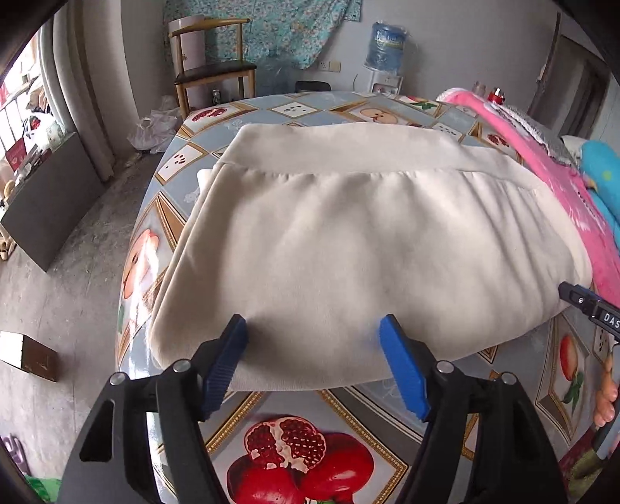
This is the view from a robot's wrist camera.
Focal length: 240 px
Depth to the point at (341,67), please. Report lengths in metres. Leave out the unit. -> 1.31
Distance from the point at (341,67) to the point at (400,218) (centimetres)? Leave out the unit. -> 180
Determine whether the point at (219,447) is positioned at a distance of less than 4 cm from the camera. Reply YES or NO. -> NO
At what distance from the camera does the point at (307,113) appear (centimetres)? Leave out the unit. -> 32
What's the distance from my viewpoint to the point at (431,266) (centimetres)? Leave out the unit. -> 15
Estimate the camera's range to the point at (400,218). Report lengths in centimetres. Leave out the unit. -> 17
